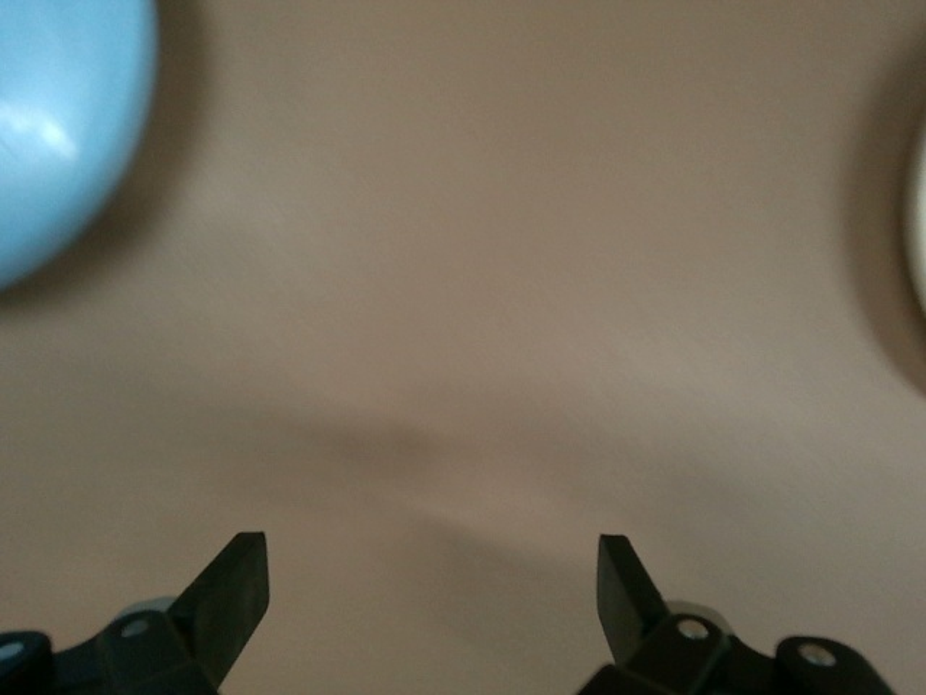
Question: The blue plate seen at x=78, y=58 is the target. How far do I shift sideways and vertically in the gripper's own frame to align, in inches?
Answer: 5.2 inches to the left, then 6.5 inches up

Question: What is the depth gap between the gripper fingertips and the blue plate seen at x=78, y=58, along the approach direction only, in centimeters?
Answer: Roughly 5.4 centimeters

